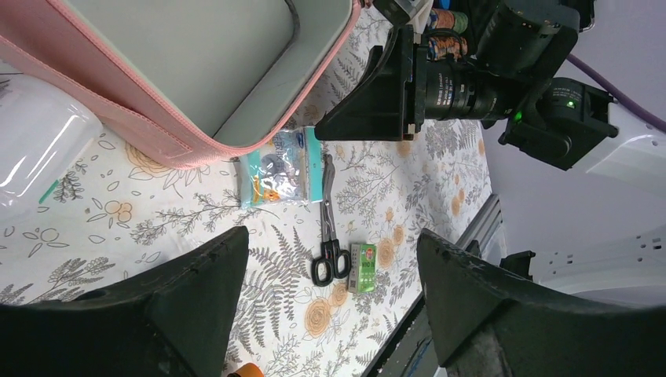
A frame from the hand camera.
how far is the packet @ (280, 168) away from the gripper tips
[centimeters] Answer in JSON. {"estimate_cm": 18.1}
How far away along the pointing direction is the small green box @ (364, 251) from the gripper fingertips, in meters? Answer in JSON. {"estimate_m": 0.126}
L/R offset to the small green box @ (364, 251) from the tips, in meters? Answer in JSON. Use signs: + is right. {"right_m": 0.038}
